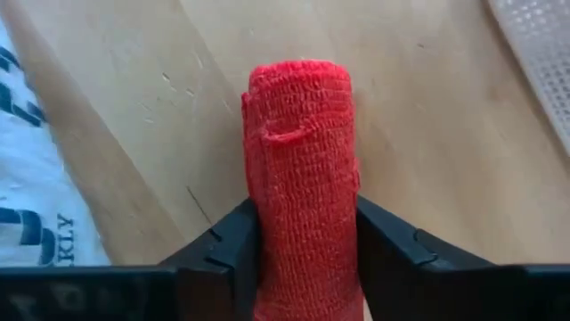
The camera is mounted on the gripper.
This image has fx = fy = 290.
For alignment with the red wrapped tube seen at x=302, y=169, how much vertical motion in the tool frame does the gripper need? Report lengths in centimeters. 2.5 cm up
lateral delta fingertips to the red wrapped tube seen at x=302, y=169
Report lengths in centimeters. 0.5 cm left
